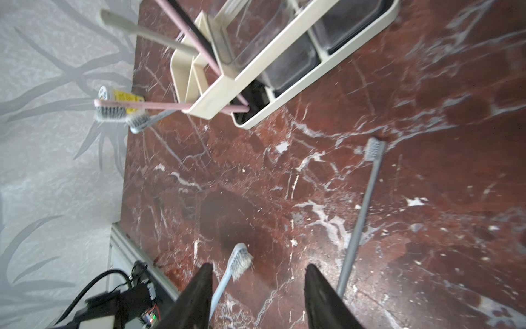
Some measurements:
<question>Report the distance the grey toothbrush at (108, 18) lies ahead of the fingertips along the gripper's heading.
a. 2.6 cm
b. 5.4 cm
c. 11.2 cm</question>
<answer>c</answer>
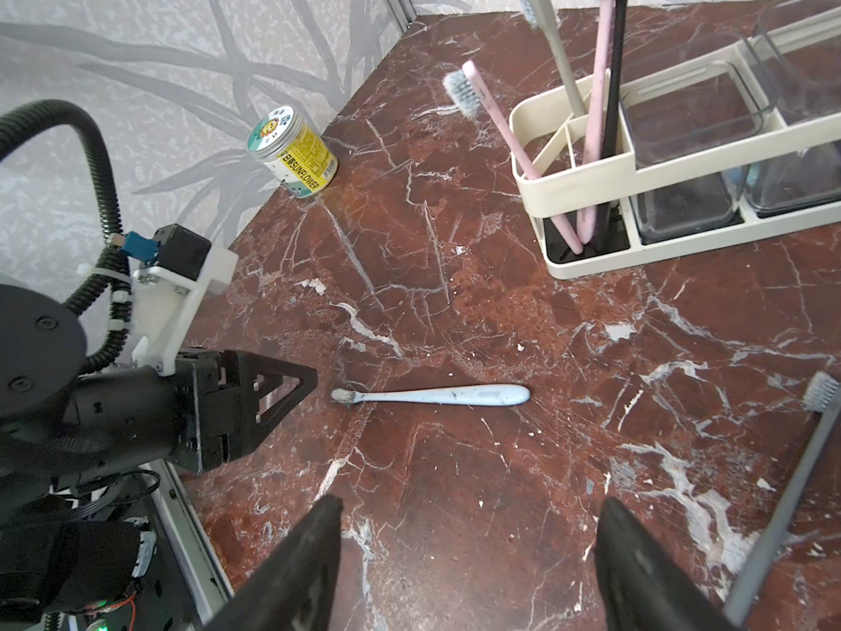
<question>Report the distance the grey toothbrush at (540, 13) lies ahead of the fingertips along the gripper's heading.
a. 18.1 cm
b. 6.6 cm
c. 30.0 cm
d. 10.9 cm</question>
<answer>a</answer>
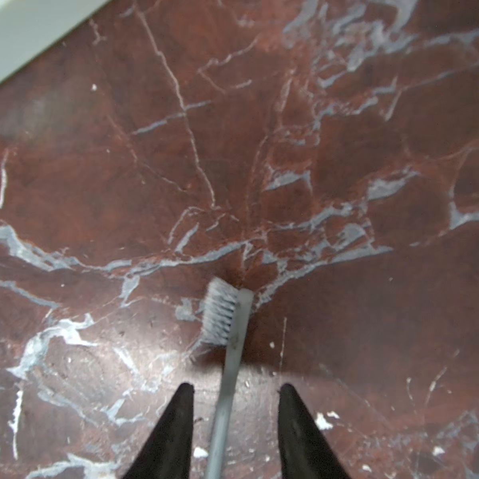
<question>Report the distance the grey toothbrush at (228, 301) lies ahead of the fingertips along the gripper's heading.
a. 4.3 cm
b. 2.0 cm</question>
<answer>b</answer>
